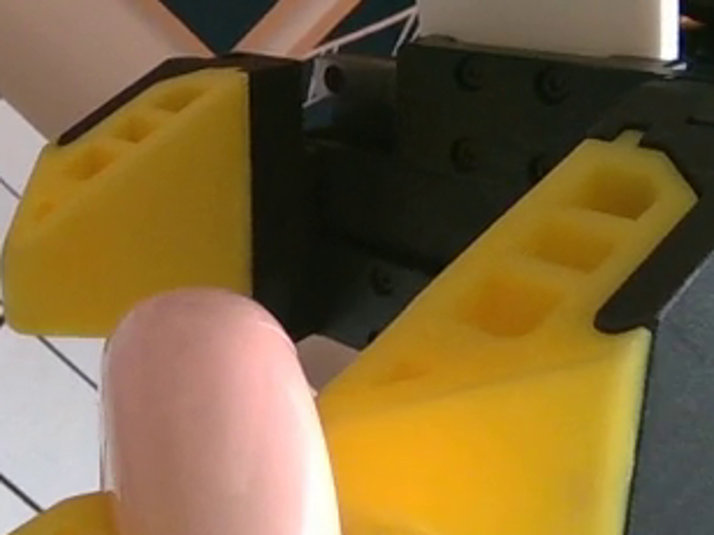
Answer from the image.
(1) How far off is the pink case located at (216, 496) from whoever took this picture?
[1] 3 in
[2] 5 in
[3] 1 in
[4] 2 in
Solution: [1]
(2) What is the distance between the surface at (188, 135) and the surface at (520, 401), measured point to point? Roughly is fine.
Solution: 4 in.
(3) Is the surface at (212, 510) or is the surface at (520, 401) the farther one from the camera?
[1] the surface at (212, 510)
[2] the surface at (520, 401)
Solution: [2]
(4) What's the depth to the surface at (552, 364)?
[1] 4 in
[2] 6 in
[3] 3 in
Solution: [1]
